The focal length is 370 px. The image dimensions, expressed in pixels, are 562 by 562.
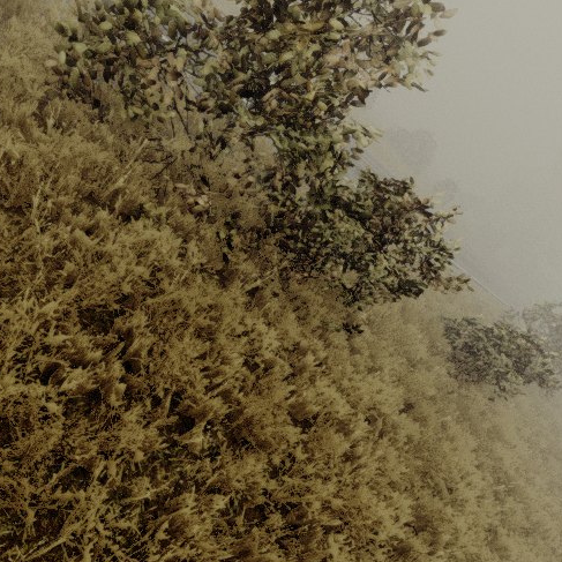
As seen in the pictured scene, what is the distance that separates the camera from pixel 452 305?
12.8 meters

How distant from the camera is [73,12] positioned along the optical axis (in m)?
3.47

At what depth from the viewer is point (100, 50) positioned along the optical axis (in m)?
3.36

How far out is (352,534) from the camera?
3475 millimetres

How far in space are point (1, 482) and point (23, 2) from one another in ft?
17.6

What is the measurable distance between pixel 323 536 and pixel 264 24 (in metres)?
4.93

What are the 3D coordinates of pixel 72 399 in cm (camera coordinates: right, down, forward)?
(-156, 89, 268)

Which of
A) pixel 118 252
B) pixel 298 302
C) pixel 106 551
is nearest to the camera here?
pixel 106 551

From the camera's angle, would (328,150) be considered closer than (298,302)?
Yes

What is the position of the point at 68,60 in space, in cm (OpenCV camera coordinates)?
(-210, -217, 349)

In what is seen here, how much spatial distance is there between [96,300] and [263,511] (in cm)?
241

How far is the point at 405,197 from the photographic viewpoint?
466cm

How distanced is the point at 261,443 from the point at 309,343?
5.43 feet

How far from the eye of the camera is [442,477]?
5822mm

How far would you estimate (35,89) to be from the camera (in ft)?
11.8

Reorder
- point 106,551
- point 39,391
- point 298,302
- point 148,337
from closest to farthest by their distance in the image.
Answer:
point 39,391
point 106,551
point 148,337
point 298,302

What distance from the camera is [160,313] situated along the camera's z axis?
11.1ft

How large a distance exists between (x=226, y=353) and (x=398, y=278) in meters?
2.62

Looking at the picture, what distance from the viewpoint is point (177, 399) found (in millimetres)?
3163

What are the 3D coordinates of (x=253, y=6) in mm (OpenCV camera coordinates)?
(-252, -2417, 3207)

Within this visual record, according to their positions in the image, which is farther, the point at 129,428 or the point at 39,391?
the point at 129,428

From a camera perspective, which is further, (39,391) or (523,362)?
(523,362)

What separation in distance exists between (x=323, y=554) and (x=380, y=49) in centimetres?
519
